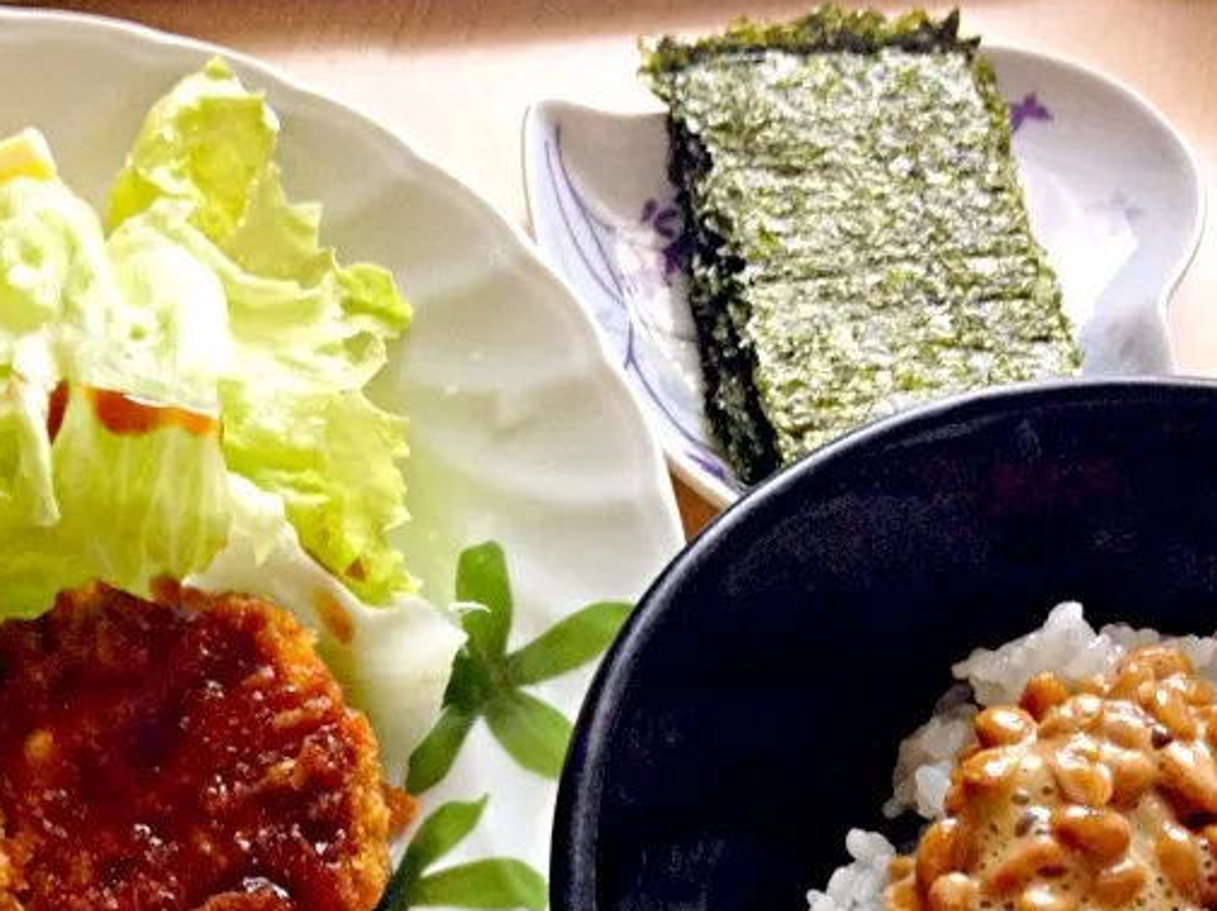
### Grasp planning: width of the small floral patterned plate at <1063, 177>?
13.1cm

### Compute the depth of the sheet of nori seaweed at <851, 225> in camera coordinates.
52.2cm

### I'm about to grab the sheet of nori seaweed at <851, 225>. How wide is it?
6.5cm

### Let me know the depth of the small floral patterned plate at <1063, 177>.
54.6cm

